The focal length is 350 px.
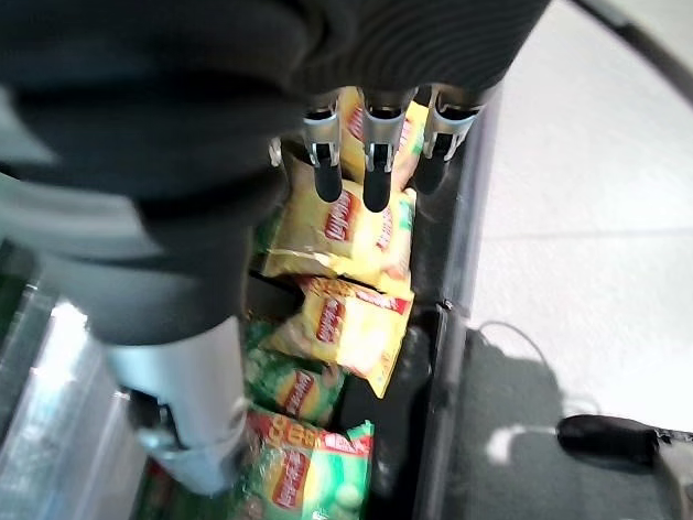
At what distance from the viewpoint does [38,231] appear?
0.162 feet

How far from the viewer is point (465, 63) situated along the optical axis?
0.070m

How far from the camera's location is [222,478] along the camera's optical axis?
0.291 ft

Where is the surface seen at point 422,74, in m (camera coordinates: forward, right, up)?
(0.071, 0.015, 0.036)

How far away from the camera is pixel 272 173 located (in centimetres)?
6.1

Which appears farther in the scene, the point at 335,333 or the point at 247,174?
the point at 335,333

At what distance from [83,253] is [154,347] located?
23 mm

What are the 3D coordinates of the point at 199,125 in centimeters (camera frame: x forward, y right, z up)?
(4.6, -1.9, 1.8)

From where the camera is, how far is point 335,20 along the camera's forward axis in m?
0.052

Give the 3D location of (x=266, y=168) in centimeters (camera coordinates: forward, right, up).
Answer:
(5.9, -1.4, 1.6)

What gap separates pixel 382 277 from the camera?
0.458 metres

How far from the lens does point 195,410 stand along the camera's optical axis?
76 millimetres

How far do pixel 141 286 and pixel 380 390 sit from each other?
16.73 inches

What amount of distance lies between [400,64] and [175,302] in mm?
60

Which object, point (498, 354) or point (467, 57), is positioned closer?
point (467, 57)

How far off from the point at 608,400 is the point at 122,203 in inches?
27.22

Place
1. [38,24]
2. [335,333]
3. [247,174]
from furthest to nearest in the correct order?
[335,333] > [247,174] > [38,24]

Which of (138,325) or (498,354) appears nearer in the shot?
(138,325)

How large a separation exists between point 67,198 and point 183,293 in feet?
0.074

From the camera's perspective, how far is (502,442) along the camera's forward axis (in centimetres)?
53.5

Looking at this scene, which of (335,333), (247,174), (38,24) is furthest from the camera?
(335,333)

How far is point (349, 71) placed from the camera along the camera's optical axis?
6.4 centimetres
